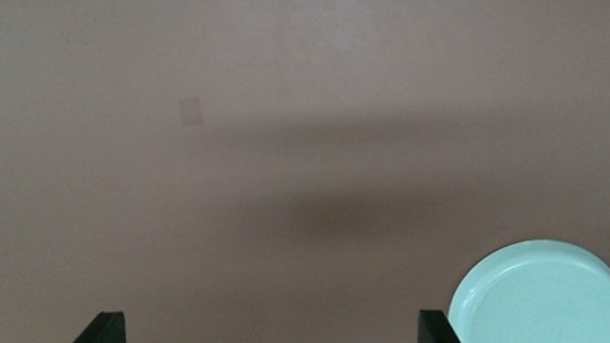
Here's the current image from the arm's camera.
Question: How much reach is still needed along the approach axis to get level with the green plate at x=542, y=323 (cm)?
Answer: 31.7 cm

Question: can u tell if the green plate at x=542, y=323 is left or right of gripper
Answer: right

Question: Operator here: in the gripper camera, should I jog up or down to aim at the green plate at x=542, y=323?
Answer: down

